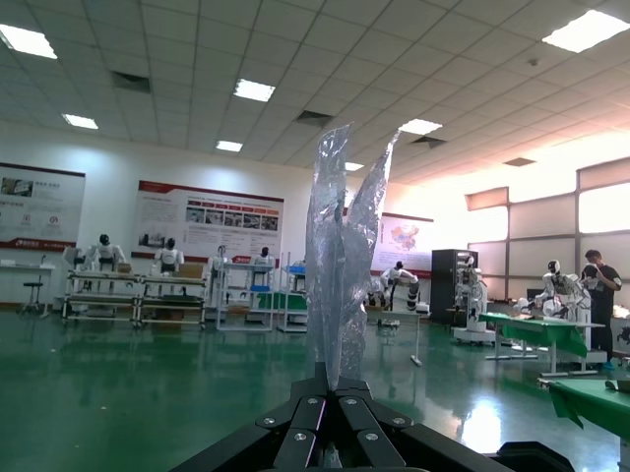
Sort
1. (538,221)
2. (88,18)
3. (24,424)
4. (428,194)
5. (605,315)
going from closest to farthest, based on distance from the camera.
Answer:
(24,424)
(88,18)
(605,315)
(538,221)
(428,194)

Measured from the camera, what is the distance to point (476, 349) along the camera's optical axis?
19.998 ft

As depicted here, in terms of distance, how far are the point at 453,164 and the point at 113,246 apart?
6.869 m

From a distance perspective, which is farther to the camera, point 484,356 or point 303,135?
point 303,135

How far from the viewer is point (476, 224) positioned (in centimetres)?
904.1

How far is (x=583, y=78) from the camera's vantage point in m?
4.883

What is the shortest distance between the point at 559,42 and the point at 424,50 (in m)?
1.430

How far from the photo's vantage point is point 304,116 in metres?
6.384

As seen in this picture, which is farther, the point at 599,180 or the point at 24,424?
the point at 599,180

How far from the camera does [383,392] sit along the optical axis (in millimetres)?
3691

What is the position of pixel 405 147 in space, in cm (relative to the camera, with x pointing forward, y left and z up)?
(746.6, -179.1, 167.4)

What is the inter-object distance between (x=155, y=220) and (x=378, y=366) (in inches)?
209.17

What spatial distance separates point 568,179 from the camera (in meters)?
7.605

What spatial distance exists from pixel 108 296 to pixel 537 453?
686.8 centimetres

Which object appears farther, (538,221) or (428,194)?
(428,194)

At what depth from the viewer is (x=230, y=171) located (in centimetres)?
833.9

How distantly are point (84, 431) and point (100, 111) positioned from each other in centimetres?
571.4

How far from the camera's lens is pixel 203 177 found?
8.130 m

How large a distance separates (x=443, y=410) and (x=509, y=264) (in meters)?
5.890

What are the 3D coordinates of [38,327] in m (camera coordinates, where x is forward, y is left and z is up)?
(5.511, 3.949, -1.351)

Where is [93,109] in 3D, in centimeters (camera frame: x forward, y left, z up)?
(648.5, 372.1, 211.9)

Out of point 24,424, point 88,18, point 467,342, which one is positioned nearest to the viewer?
point 24,424

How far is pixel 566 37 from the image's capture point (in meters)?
4.118
